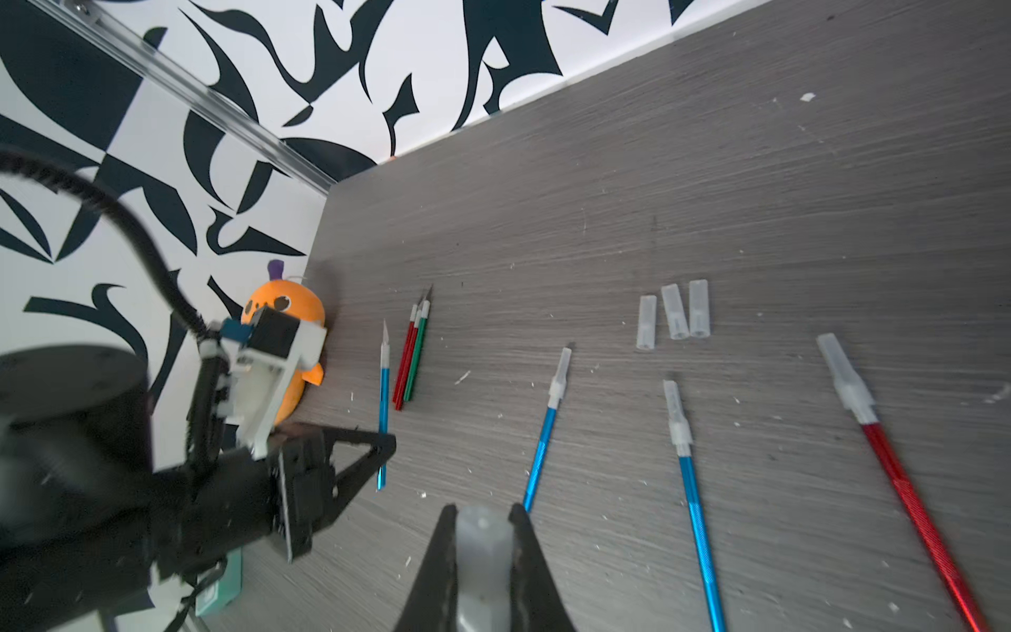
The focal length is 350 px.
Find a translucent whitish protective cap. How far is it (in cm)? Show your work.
Pixel: (647, 301)
Opposite edges: (645, 350), (647, 295)
Size in pixels = sqrt((647 - 645)^2 + (350 - 295)^2) = 55 px
Physical size: about 4.5 cm
Distance = focal length * physical size / size in pixels = 350 * 4.5 / 55 = 28.6 cm
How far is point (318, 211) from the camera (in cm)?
77.4
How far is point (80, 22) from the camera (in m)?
0.495
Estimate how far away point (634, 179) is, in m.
0.342
